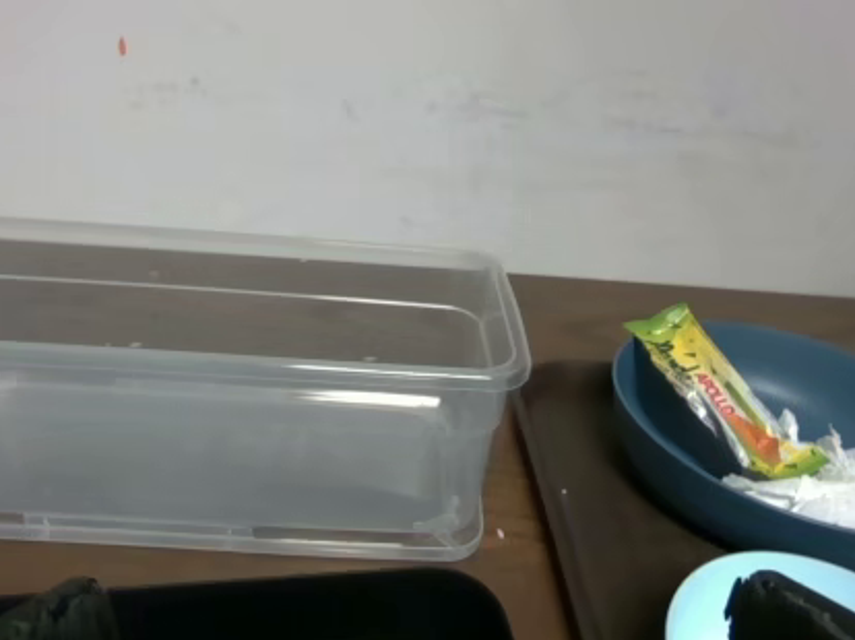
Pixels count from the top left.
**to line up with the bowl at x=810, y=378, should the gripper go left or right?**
Right

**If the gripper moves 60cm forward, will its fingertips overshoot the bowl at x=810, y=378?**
Yes

